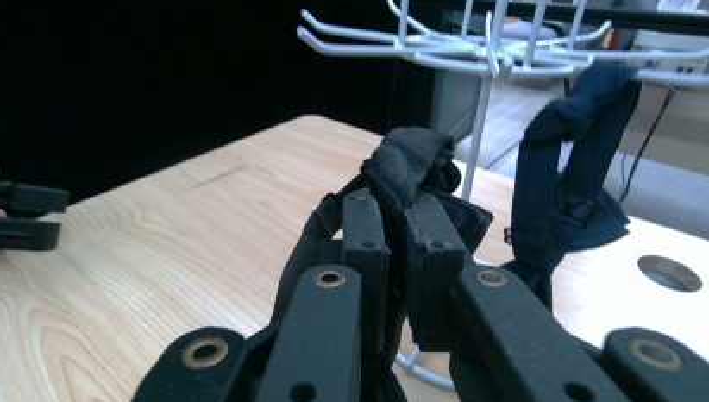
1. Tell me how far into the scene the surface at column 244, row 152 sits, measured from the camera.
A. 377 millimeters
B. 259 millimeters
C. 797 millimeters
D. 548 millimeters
D
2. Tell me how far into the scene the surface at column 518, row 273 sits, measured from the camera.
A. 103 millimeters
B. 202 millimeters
B
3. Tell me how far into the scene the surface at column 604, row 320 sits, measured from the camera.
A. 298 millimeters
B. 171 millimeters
A
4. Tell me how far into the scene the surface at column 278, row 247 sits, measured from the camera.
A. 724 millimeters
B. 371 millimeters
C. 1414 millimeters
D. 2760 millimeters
B
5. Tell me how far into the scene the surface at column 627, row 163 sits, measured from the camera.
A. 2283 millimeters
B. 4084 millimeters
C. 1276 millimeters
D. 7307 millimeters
C
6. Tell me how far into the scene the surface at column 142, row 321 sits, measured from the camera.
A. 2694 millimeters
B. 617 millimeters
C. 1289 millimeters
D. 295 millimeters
D
